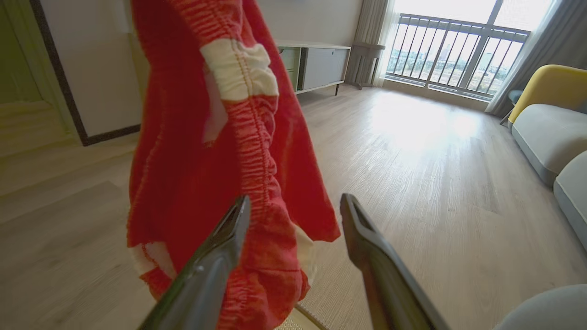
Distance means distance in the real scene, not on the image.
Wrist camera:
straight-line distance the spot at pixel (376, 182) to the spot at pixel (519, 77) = 2.9 m.
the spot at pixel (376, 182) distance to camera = 1.1 m.
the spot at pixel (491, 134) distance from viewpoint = 2.0 m.
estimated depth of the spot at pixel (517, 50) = 2.6 m.
